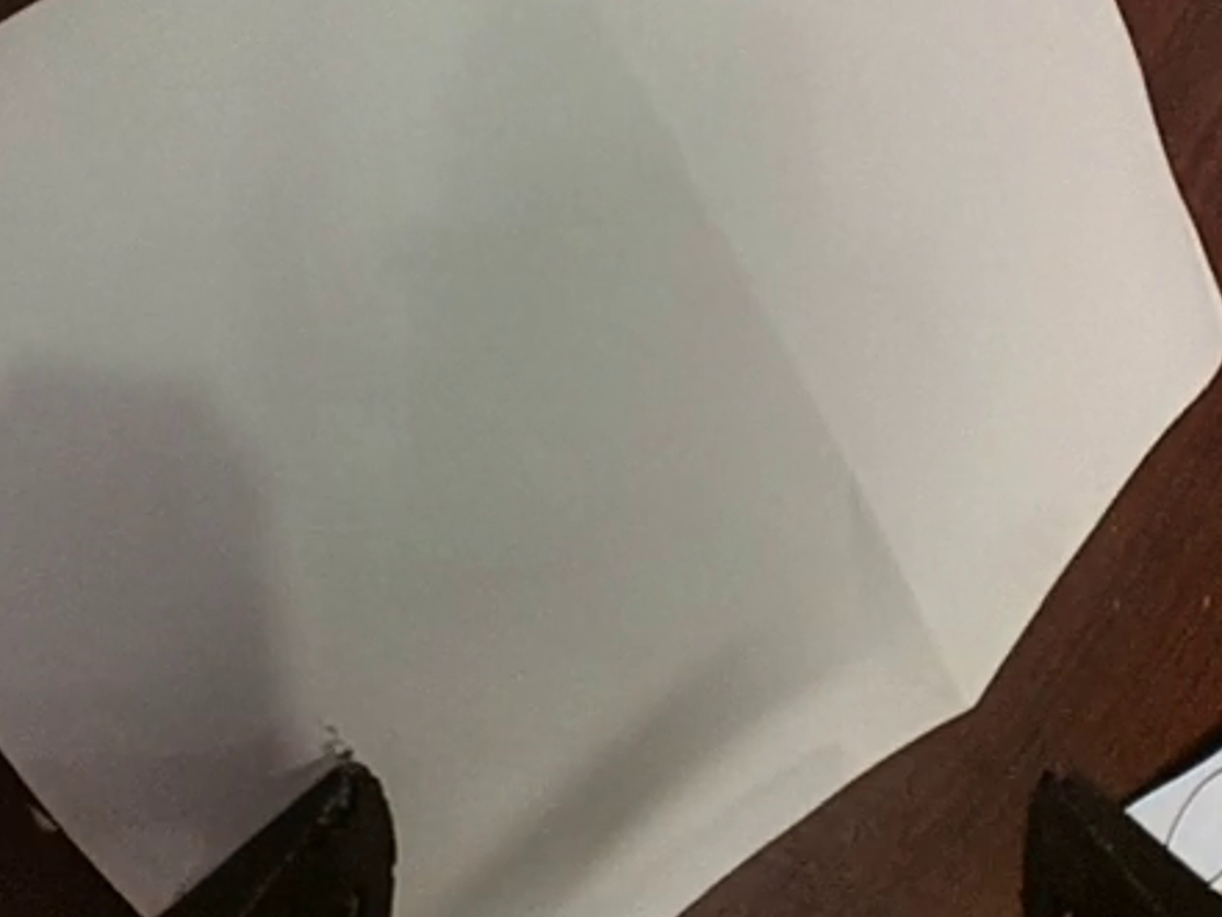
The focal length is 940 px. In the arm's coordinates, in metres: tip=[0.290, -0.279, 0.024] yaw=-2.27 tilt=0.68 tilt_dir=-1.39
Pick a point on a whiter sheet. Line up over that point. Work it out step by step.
Whiter sheet: at (300, 344)
Going straight down, the gripper lands at: (636, 770)
Error right in the picture ≈ -0.040 m
Error up in the picture ≈ 0.054 m
Picture right, in the arm's axes = (cos(yaw), sin(yaw)) = (cos(-2.27), sin(-2.27)) = (-0.644, -0.765)
Picture up, in the arm's axes = (-sin(yaw), cos(yaw)) = (0.765, -0.644)
Move = error right × picture right + error up × picture up = -0.040 × (-0.644, -0.765) + 0.054 × (0.765, -0.644) = (0.067, -0.004) m
New position = tip + move = (0.290, -0.279) + (0.067, -0.004) = (0.357, -0.283) m
Distance to move = √(0.067² + (-0.004)²) = 0.067 m
Lined up already (within 0.02 m)? 0.067 ≥ 0.02, so no
